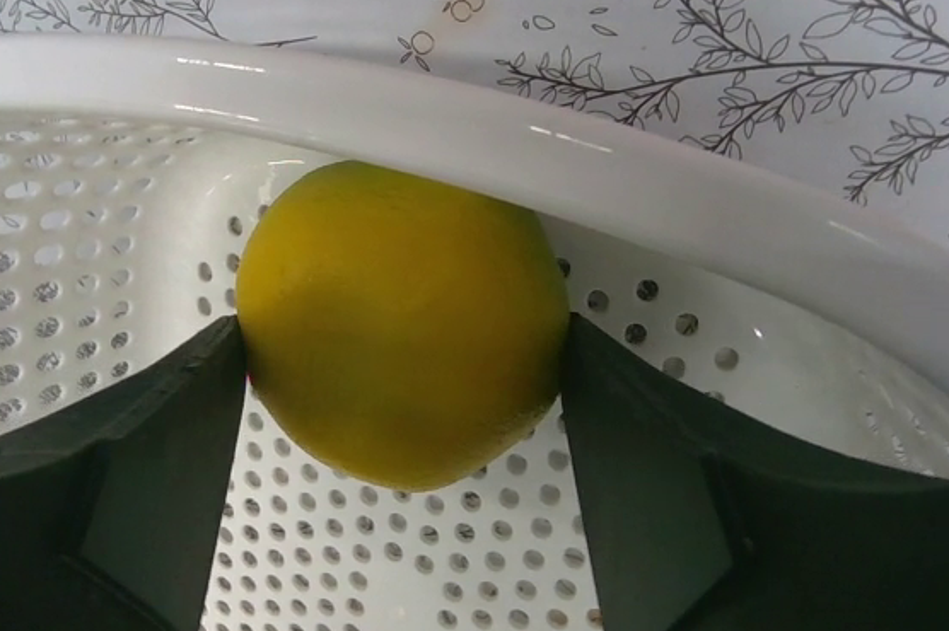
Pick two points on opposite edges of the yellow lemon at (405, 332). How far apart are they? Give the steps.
Physical size ≈ 6.7 cm
Edge pixels: (237, 290), (557, 370)
Size in the image = √((557 − 237)² + (370 − 290)²) = 330 px
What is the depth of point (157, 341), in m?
0.221
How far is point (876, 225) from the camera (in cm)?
6.9
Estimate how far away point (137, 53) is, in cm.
9.5
